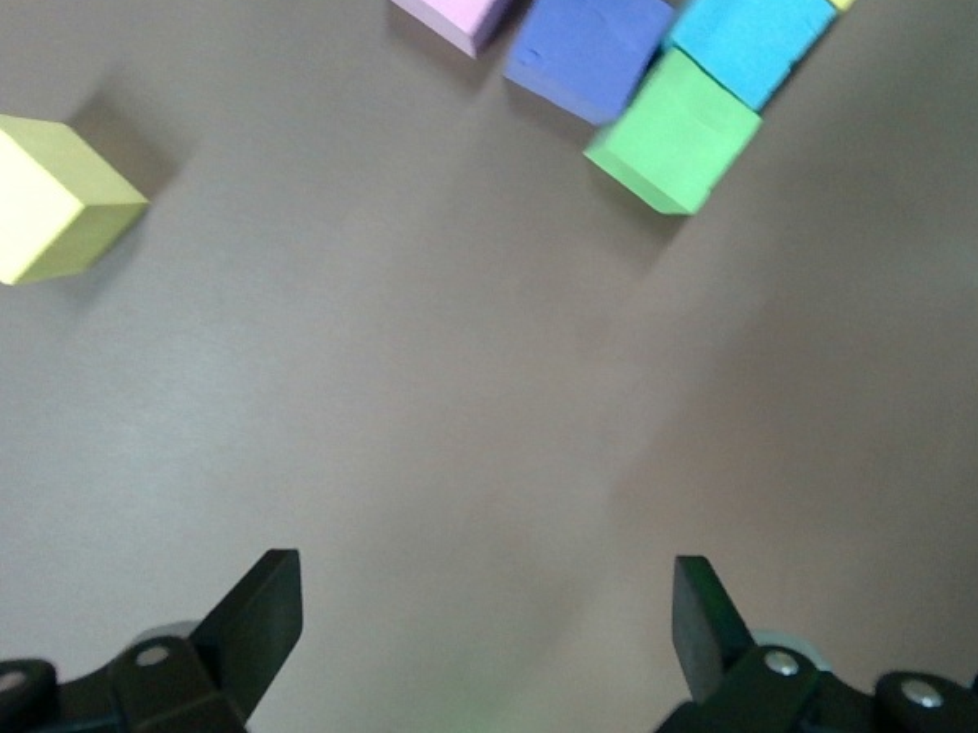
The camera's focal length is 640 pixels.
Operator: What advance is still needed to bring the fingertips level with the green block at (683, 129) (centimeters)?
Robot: 17 cm
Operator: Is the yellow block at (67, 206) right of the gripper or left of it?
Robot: Left
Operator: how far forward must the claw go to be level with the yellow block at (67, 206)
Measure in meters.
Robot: 0.16 m
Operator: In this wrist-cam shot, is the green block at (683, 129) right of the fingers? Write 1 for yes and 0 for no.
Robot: 1
